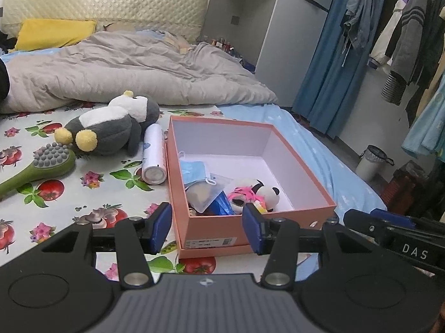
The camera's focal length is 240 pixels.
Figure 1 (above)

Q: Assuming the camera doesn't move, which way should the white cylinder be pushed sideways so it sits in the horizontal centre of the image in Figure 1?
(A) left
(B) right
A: (B) right
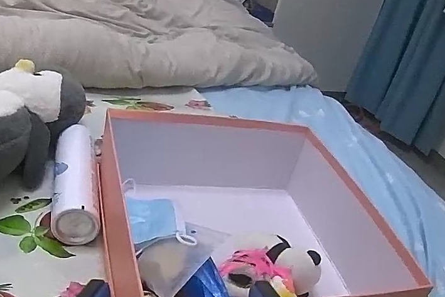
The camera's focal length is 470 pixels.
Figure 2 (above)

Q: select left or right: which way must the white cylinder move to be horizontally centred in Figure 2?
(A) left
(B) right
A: (B) right
